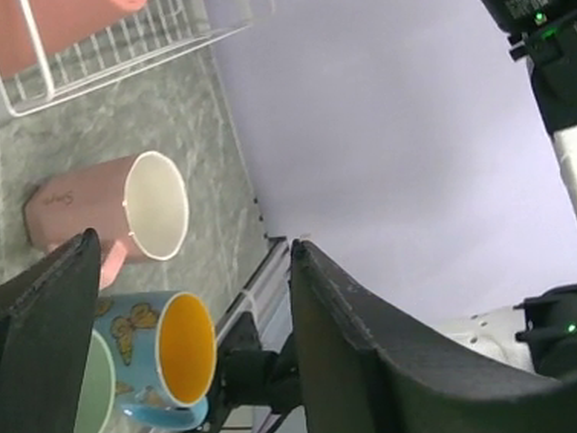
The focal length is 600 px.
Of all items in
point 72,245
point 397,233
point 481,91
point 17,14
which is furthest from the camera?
point 397,233

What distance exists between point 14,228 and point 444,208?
1.974ft

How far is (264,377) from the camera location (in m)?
0.677

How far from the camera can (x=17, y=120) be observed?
460mm

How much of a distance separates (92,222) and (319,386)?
338 millimetres

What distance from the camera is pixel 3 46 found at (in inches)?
12.77

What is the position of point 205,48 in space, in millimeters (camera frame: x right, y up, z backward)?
(-111, 227, -790)

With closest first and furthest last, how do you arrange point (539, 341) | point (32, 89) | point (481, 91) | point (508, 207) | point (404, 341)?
point (404, 341) → point (32, 89) → point (539, 341) → point (481, 91) → point (508, 207)

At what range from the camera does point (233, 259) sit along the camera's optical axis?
0.794 m

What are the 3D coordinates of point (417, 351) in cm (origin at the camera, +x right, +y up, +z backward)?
(1.7, -1.8, -8.4)

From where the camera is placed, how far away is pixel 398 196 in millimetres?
879

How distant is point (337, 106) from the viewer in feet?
2.774

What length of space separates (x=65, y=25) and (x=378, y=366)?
308mm

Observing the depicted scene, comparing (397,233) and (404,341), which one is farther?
(397,233)

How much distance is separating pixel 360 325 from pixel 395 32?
2.446ft

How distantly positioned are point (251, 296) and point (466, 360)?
75.0cm

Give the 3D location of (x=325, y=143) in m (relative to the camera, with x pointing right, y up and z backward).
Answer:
(0.052, 0.107, -0.874)

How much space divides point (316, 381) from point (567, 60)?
0.411 metres

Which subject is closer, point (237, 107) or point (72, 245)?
point (72, 245)

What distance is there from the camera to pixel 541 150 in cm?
80.0

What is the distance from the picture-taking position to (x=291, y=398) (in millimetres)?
656

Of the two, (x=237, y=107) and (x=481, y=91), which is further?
(x=237, y=107)

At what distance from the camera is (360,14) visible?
78.5cm
